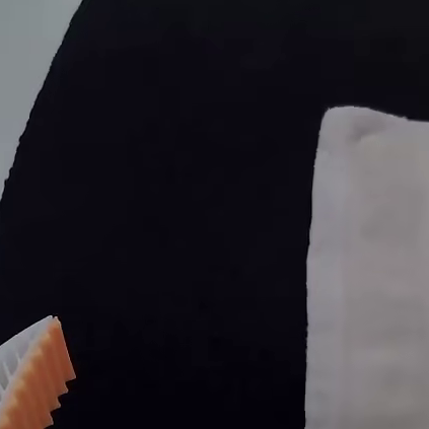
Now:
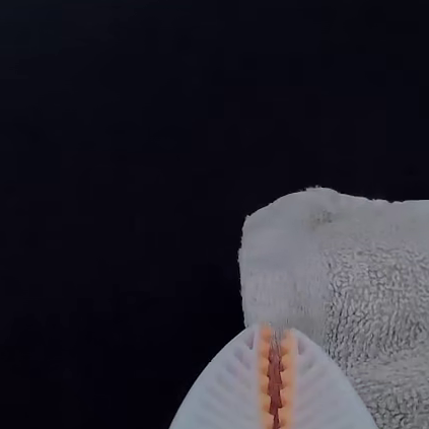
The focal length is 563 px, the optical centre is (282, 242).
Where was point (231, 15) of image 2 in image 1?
[352, 77]
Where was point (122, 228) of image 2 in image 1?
[240, 207]
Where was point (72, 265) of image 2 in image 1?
[197, 222]
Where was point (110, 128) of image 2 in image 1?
[246, 136]
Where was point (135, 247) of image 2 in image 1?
[246, 222]
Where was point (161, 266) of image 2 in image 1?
[261, 239]
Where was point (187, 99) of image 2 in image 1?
[306, 131]
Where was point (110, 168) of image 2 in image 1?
[240, 164]
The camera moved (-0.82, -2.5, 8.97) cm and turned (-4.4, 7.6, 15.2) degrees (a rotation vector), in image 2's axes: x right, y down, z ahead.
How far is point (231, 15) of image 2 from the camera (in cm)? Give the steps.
Match in image 1: (352, 77)
Lens distortion: too large to triangulate
Depth ~ 26.6 cm
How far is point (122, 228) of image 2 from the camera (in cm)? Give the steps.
Match in image 1: (240, 207)
Lens distortion: too large to triangulate
Depth ~ 21.3 cm
